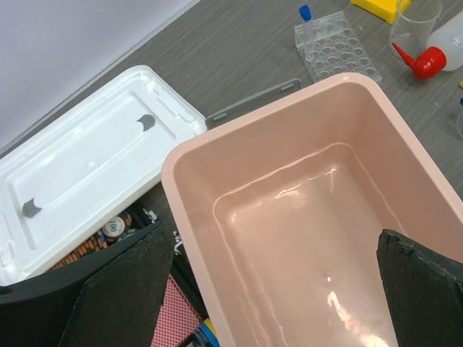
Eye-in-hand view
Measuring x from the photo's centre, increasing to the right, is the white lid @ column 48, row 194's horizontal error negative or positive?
Negative.
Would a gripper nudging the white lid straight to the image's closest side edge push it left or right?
Left.
